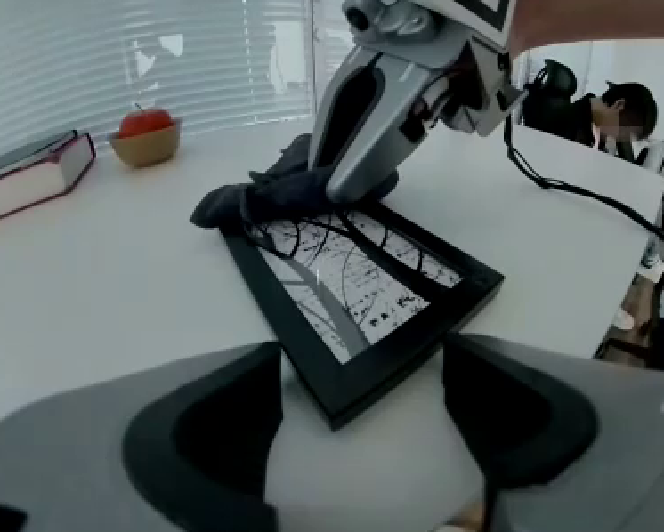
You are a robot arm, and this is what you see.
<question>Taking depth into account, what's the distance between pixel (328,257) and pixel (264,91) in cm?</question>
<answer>55.8 centimetres</answer>
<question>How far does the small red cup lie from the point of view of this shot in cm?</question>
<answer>There isn't a small red cup in this view.</answer>
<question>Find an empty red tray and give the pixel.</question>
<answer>I can't see the empty red tray here.</answer>
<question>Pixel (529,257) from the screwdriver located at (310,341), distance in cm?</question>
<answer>I can't find the screwdriver in this picture.</answer>
